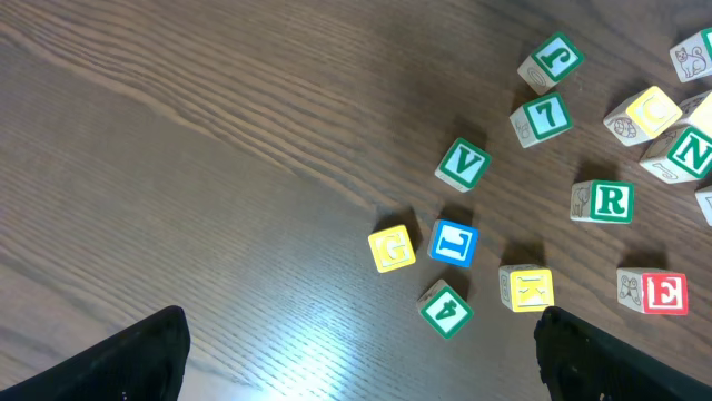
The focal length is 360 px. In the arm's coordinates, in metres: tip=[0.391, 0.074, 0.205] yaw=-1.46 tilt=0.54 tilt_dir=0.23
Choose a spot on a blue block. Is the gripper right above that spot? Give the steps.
Blue block: pixel (453, 241)
Where the gripper would land: (373, 263)
Error right in the picture ≈ 0.060 m
Error up in the picture ≈ 0.018 m
Picture right, in the arm's axes = (cos(yaw), sin(yaw)) = (cos(-1.46), sin(-1.46)) = (0.111, -0.994)
Picture up, in the arm's axes = (-sin(yaw), cos(yaw)) = (0.994, 0.111)
Move = error right × picture right + error up × picture up = 0.060 × (0.111, -0.994) + 0.018 × (0.994, 0.111) = (0.025, -0.058) m
New position = tip + move = (0.391, 0.074) + (0.025, -0.058) = (0.416, 0.016) m
Length of the move = √(0.025² + (-0.058)²) = 0.063 m
Lined up (within 0.02 m)? 0.063 ≥ 0.02, so no
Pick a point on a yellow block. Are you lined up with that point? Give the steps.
Yellow block: pixel (389, 241)
Where the gripper would land: (373, 263)
Error right in the picture ≈ 0.013 m
Error up in the picture ≈ 0.018 m
Picture right, in the arm's axes = (cos(yaw), sin(yaw)) = (cos(-1.46), sin(-1.46)) = (0.111, -0.994)
Picture up, in the arm's axes = (-sin(yaw), cos(yaw)) = (0.994, 0.111)
Move = error right × picture right + error up × picture up = 0.013 × (0.111, -0.994) + 0.018 × (0.994, 0.111) = (0.019, -0.011) m
New position = tip + move = (0.391, 0.074) + (0.019, -0.011) = (0.410, 0.063) m
Length of the move = √(0.019² + (-0.011)²) = 0.022 m
Lined up (within 0.02 m)? 0.022 ≥ 0.02, so no
